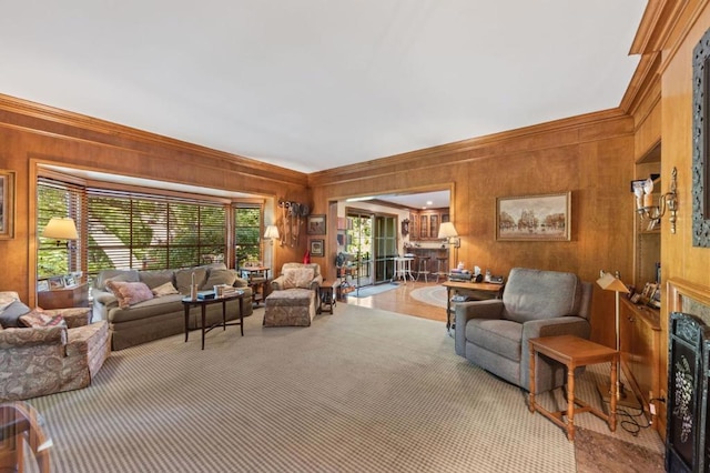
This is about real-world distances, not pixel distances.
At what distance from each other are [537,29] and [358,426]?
307cm

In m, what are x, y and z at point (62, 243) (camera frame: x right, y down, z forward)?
(-4.12, 0.10, 4.16)

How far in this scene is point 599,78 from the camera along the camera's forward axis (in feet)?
8.79

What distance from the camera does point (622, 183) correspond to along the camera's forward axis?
3.34m

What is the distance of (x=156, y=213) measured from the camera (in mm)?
5406

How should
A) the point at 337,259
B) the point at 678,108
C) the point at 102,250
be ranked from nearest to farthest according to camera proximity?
the point at 678,108, the point at 102,250, the point at 337,259

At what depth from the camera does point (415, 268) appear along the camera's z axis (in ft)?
33.9

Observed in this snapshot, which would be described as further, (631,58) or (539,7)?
(631,58)

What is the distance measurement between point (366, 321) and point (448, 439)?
9.35 ft

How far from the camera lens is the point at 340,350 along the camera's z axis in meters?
3.55

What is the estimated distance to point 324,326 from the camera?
4.48 m

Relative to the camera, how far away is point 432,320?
486 centimetres

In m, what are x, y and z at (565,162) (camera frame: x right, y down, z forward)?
(2.63, -0.92, 3.69)

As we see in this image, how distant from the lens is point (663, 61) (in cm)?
204

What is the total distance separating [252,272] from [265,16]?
15.7 feet

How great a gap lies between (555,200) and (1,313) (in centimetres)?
585

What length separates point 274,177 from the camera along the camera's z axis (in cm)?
599

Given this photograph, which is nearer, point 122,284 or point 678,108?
point 678,108

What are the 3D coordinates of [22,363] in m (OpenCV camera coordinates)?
(-2.76, 1.06, 2.46)

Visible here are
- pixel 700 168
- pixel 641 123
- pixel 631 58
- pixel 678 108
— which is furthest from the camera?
pixel 641 123

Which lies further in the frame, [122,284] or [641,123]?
[122,284]

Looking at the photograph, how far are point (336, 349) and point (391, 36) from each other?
10.5ft

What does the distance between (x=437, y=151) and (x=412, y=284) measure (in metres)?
5.04
